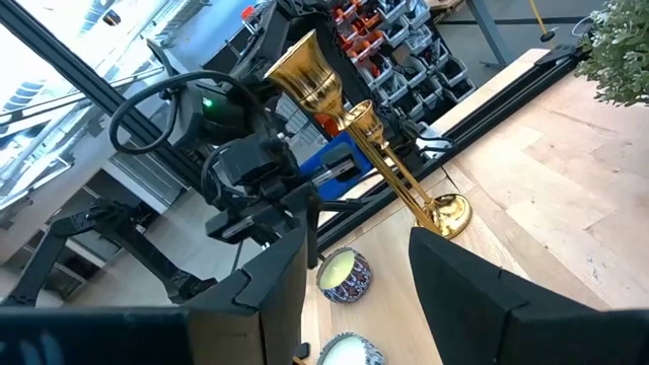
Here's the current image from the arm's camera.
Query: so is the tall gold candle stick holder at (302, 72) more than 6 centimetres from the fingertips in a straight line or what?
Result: Yes
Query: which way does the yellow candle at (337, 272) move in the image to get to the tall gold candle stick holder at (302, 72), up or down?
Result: Up
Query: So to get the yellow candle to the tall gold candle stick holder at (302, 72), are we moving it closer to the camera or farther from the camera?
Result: Closer
